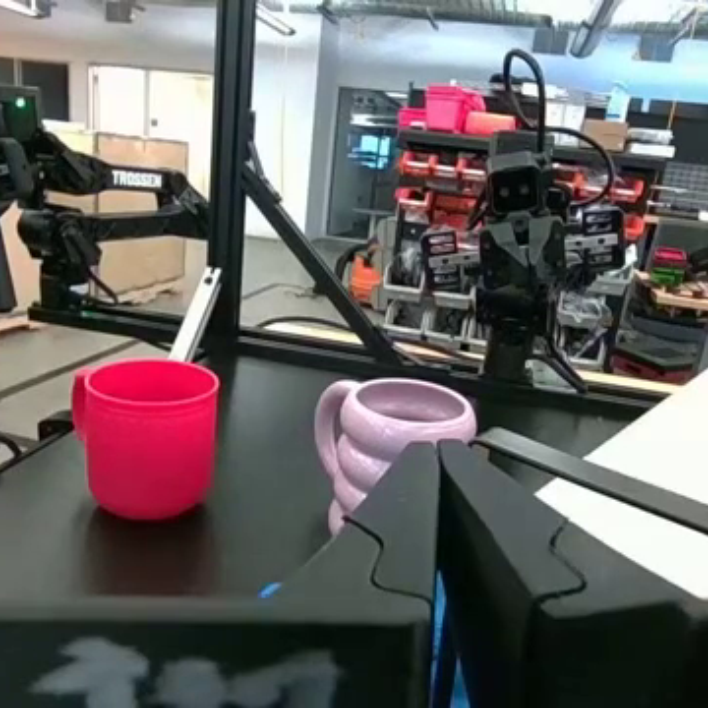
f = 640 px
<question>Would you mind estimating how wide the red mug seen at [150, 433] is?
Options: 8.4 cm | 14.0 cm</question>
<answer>8.4 cm</answer>
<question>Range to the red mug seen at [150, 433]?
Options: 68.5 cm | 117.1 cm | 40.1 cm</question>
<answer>40.1 cm</answer>
